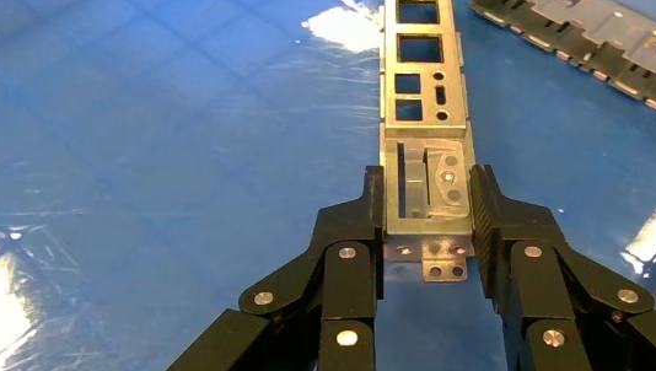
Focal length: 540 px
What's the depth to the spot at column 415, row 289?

6.5 inches.

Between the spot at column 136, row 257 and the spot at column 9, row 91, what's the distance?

3.8 inches.

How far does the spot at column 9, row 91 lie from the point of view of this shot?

8.8 inches.

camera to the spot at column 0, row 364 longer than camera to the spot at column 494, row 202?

Yes.

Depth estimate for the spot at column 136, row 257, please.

7.1 inches.

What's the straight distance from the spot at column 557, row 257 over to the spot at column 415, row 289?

2.4 inches.

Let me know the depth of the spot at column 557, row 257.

4.4 inches.

